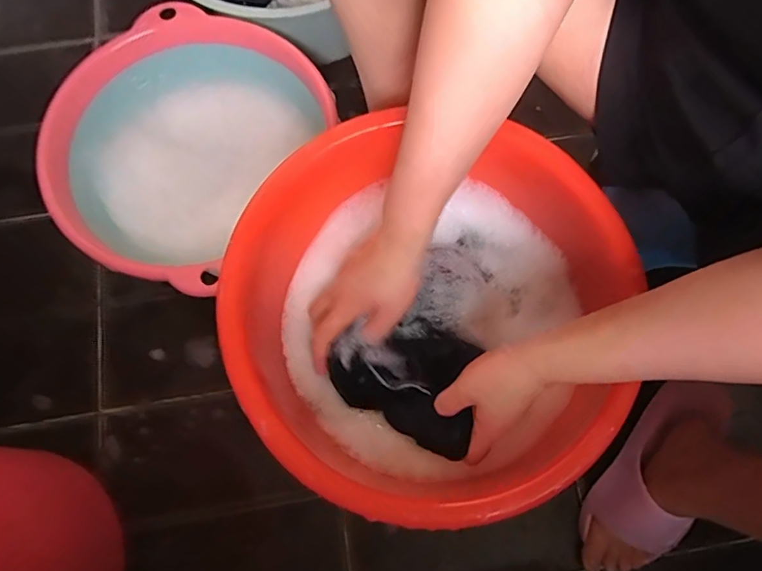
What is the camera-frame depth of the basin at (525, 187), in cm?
45.5
